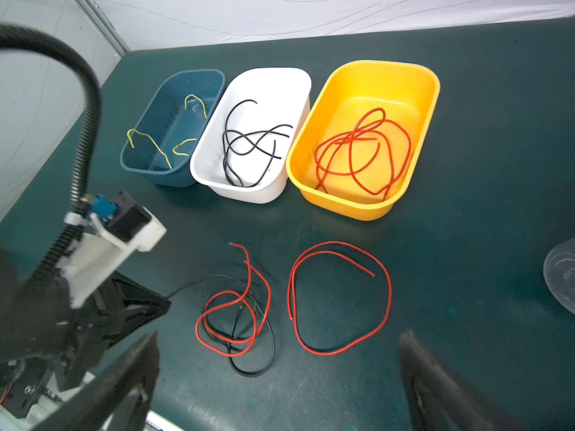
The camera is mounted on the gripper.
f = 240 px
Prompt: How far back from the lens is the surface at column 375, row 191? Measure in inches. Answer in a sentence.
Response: The surface at column 375, row 191 appears at a camera distance of 14.5 inches.

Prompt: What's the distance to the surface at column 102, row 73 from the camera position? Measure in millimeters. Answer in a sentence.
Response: Measured from the camera, the surface at column 102, row 73 is 733 millimeters away.

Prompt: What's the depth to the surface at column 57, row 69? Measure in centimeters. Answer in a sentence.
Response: Measured from the camera, the surface at column 57, row 69 is 62.9 centimeters away.

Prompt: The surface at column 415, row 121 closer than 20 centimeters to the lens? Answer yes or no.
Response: No

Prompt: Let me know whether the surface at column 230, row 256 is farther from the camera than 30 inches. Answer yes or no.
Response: No

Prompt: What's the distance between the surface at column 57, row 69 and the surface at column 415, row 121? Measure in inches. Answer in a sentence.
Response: Measured point to point, the surface at column 57, row 69 and the surface at column 415, row 121 are 35.4 inches apart.

